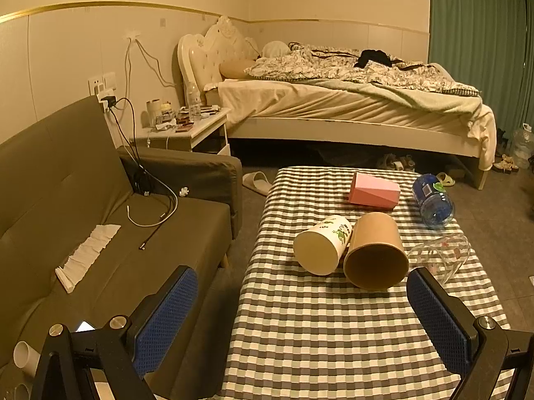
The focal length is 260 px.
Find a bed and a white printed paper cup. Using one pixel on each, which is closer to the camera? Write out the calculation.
Bed: at (353, 107), depth ≈ 142.8 cm
White printed paper cup: at (322, 250), depth ≈ 34.2 cm
Comparison: 34.2 < 142.8
Closer: white printed paper cup
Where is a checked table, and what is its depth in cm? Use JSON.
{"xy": [336, 343], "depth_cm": 27.1}
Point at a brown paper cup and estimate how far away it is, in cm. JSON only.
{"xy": [375, 256], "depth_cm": 36.7}
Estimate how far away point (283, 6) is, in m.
2.302
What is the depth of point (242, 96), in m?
1.471
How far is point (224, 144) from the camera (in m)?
1.473
